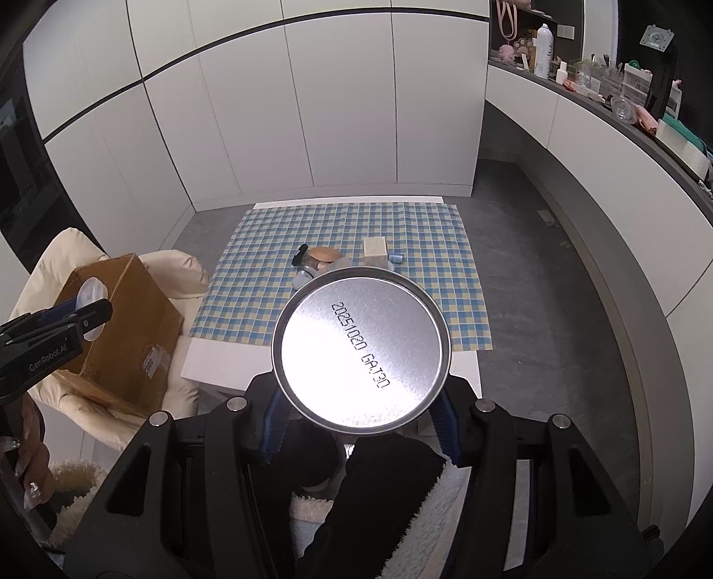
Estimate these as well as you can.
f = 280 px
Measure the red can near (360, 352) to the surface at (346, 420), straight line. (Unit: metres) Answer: 0.021 m
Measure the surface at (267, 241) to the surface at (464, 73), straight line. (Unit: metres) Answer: 1.136 m
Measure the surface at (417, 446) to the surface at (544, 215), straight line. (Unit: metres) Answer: 1.571 m
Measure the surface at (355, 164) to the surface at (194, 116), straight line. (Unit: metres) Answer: 0.965 m
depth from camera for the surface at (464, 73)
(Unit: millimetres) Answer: 916 mm
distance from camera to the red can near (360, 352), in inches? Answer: 3.2 in
